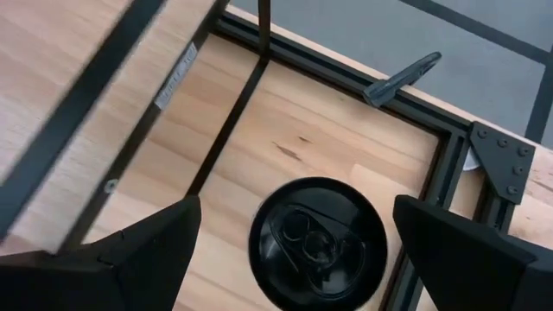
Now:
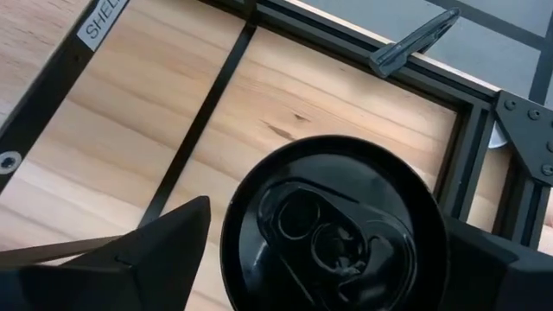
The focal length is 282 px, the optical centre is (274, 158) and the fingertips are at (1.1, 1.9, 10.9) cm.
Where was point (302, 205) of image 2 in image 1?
[298, 219]
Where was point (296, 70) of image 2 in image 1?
[302, 99]
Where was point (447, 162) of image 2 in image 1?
[428, 181]
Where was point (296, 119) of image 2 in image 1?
[301, 141]
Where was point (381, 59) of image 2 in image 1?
[373, 93]
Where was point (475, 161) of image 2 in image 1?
[451, 181]
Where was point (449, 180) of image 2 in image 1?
[429, 196]
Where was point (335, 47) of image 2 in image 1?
[335, 81]
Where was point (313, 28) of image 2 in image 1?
[316, 64]
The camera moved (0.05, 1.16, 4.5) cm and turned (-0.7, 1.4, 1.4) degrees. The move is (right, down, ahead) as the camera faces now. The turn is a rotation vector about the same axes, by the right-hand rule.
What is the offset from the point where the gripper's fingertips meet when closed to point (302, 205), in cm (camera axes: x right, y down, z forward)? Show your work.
Match in image 1: (298, 219)
Lens distortion: small
With the camera's turn undone = (298, 219) rotated by (0.7, -1.4, -1.4) degrees = (292, 215)
Shift in x = 292 - 302 = -10 px
Pixels from centre = 292 - 274 = 18 px
Depth = (focal length * move right - pixels from centre * move ahead) / shift = (282 * 0.05 - 18 * 4.5) / (-10) = (14.1 - 81) / (-10) = -66.9 / (-10) = 6.7 cm
Right of the camera = (x - centre x) * depth / focal length = (302 - 274) * 6.7 / 282 = 0.7 cm
Down from the camera = (y - centre y) * depth / focal length = (205 - 158) * 6.7 / 282 = 1.1 cm
Offset = (right, down, depth) - fingertips = (0.7, 1.1, 6.7) - (1.1, 1.9, 10.9) = (-0.4, -0.8, -4.2) cm
Is that point where the fingertips would close? no
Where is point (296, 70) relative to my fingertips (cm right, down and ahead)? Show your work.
Match in image 1: (302, 99)
Lens distortion: small
With the camera's turn undone = (302, 99) rotated by (0.7, -1.4, -1.4) degrees = (294, 95)
Shift in y = 95 - 70 = 25 px
Pixels from centre = 95 - 158 = -63 px
Depth = (focal length * move down - pixels from centre * move ahead) / shift = (282 * 1.16 - (-63) * 4.5) / 25 = (327.12 - (-283.5)) / 25 = 610.62 / 25 = 24.4 cm
Right of the camera = (x - centre x) * depth / focal length = (296 - 274) * 24.4 / 282 = 1.9 cm
Down from the camera = (y - centre y) * depth / focal length = (70 - 158) * 24.4 / 282 = -7.6 cm
Offset = (right, down, depth) - fingertips = (1.9, -7.6, 24.4) - (1.1, 1.9, 10.9) = (0.8, -9.5, 13.5) cm
Is that point where the fingertips would close? no
